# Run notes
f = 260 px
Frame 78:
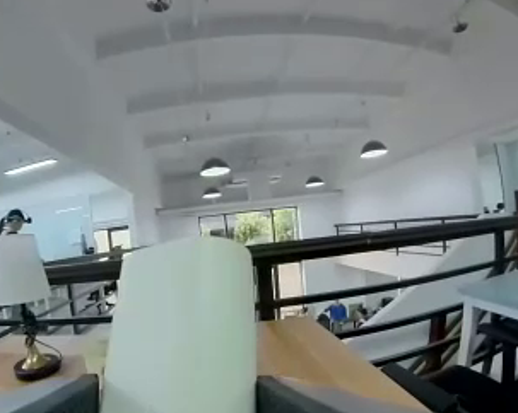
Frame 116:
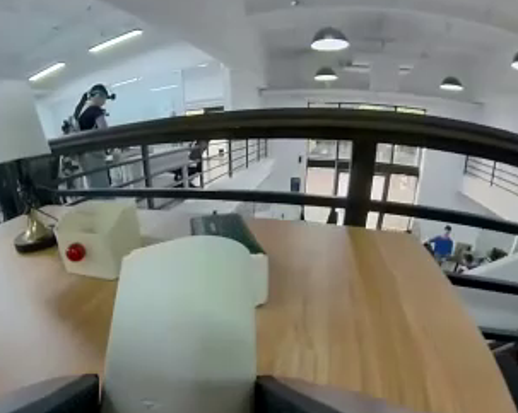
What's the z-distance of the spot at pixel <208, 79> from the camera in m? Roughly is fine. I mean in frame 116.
Roughly 5.2 m.
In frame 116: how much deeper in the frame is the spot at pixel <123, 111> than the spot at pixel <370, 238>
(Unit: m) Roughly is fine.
Roughly 4.7 m.
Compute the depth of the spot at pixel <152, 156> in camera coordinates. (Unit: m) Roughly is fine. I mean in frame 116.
Roughly 2.4 m.
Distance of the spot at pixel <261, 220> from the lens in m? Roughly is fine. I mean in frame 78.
Roughly 6.7 m.
